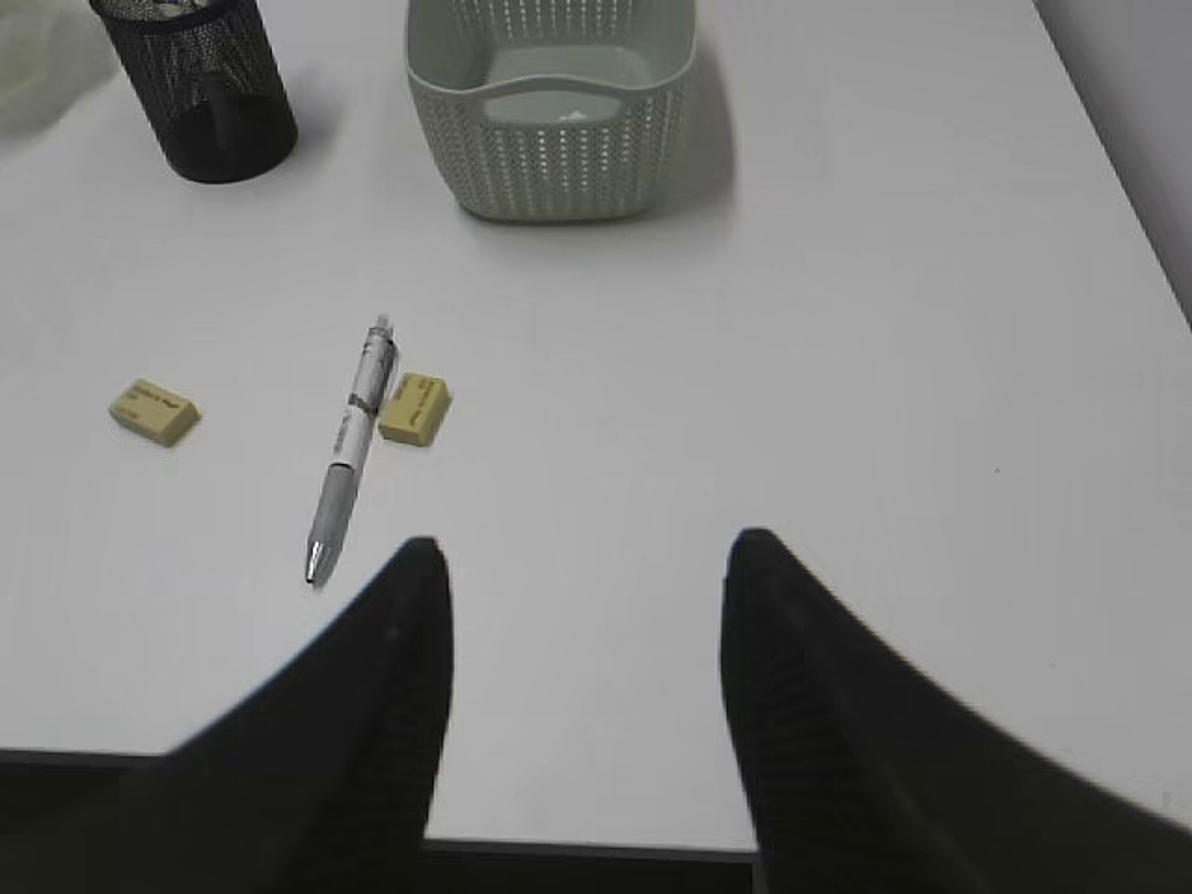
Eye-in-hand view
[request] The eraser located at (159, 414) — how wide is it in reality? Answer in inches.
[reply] roughly 0.9 inches
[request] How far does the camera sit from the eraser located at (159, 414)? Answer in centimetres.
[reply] roughly 40.9 centimetres
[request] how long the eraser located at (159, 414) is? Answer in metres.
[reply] roughly 0.034 metres
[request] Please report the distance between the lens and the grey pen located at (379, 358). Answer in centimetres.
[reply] roughly 43.0 centimetres
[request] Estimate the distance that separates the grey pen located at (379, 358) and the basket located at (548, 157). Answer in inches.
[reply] roughly 5.1 inches
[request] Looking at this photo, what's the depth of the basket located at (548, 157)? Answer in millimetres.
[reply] roughly 450 millimetres
